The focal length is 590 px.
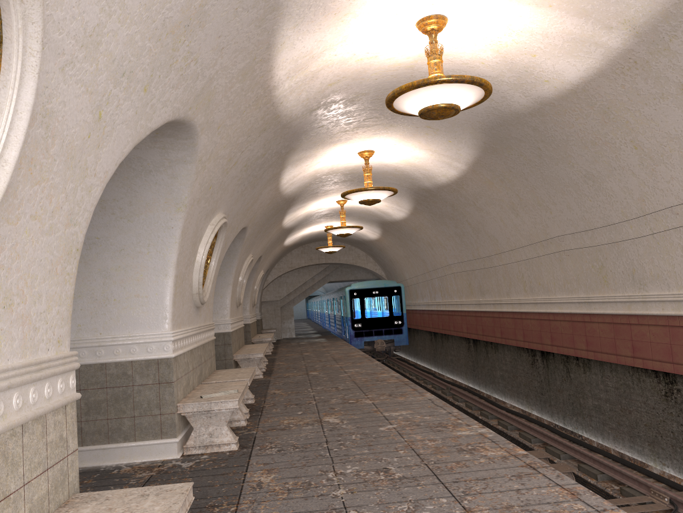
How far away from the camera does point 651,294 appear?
7.17 metres

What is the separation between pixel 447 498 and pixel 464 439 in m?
1.67

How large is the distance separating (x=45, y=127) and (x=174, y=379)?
3.79 m

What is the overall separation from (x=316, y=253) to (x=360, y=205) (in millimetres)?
8959

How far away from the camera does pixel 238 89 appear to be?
197 inches

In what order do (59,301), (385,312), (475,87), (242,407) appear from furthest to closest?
(385,312) → (242,407) → (475,87) → (59,301)

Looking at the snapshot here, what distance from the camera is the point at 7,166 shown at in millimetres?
2125

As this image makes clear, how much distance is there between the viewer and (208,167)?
227 inches

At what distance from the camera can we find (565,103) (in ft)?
22.1

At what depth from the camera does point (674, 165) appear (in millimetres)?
6116

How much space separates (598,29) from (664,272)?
3.09 meters

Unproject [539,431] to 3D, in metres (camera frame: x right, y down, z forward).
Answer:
(3.09, 2.73, 9.25)

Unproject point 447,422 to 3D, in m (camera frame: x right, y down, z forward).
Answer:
(1.16, 1.82, 6.50)

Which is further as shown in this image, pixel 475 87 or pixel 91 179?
pixel 475 87

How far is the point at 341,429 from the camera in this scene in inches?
256

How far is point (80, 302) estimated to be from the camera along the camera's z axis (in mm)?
5807

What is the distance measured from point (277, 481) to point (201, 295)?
3.06m

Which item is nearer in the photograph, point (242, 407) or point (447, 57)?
point (447, 57)

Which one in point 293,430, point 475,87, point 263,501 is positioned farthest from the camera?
point 293,430

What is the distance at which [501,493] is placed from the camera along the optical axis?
4.09 meters

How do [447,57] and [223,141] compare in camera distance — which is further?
[447,57]

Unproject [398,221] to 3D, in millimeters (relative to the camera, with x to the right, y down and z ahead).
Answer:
(1584, -972, 16426)

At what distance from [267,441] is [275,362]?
29.4 feet
